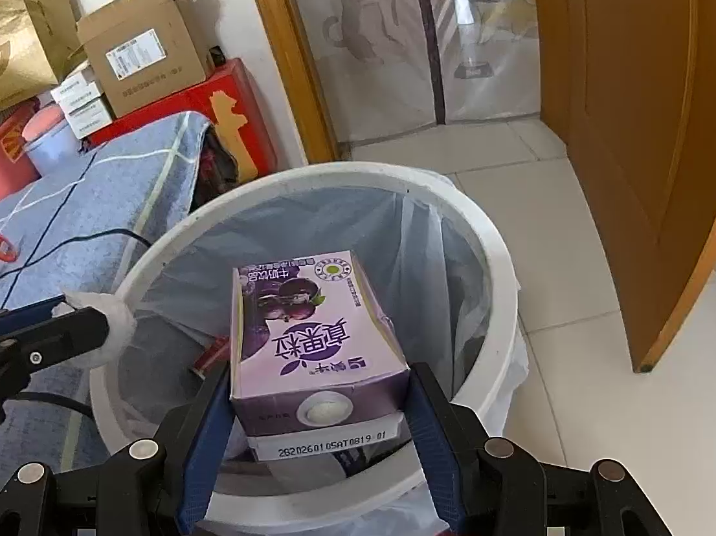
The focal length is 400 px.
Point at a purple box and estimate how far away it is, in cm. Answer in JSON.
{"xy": [318, 356], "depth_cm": 11.5}
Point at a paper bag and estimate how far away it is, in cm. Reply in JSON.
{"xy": [15, 38], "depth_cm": 58.2}
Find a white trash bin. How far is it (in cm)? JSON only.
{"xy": [433, 254], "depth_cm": 24.6}
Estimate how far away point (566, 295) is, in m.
0.726
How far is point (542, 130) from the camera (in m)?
1.164
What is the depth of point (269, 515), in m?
0.124
